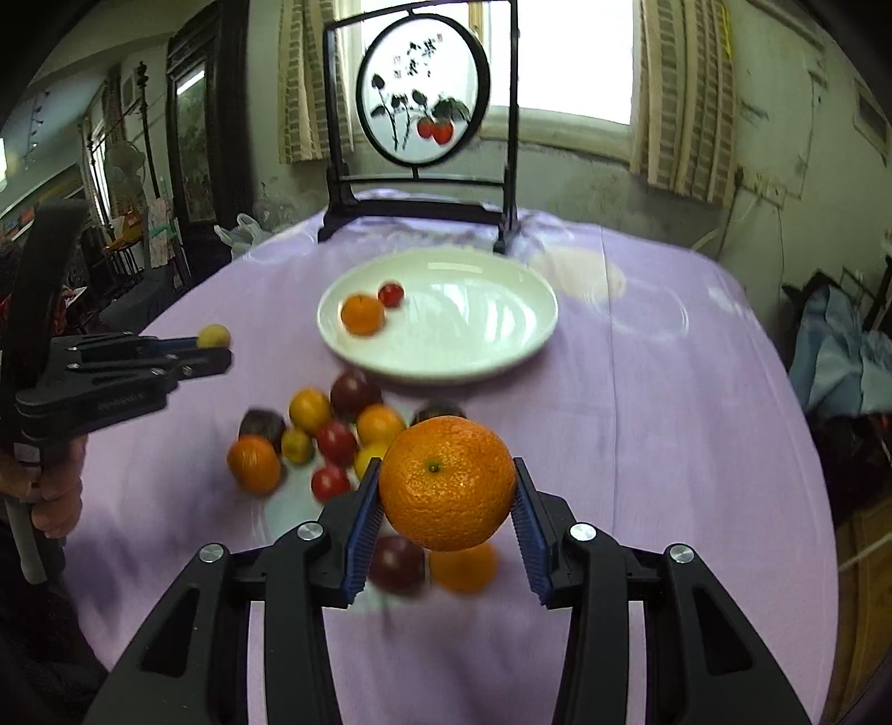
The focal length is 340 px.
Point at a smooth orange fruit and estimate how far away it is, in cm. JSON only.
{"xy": [360, 310], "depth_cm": 33.0}
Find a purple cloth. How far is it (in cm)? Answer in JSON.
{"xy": [658, 414], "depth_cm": 27.0}
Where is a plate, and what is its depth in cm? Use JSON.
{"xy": [475, 313], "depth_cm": 37.8}
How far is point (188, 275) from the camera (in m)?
1.529
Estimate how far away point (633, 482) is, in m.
0.225
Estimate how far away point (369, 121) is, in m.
0.503
